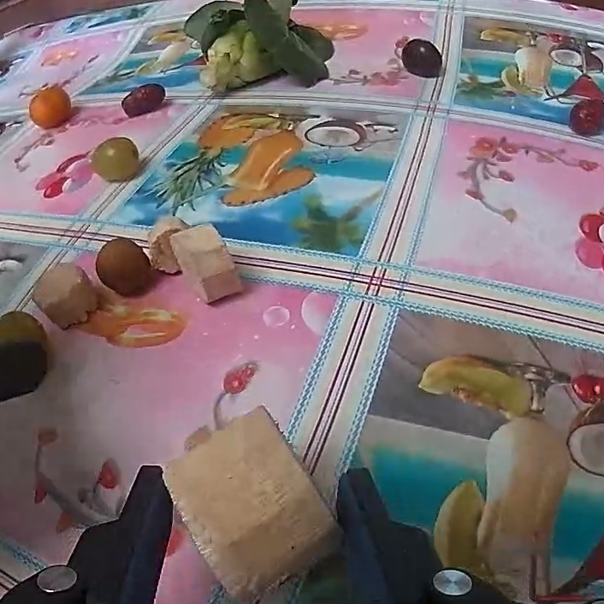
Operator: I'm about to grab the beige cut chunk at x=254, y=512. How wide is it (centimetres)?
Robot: 2.8 centimetres
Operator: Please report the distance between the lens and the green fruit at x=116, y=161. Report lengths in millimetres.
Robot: 259 millimetres
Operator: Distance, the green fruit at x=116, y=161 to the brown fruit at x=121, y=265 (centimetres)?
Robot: 9.2 centimetres
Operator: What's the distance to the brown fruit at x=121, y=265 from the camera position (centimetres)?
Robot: 19.8 centimetres
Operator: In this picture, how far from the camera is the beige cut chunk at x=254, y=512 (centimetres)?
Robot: 10.6 centimetres
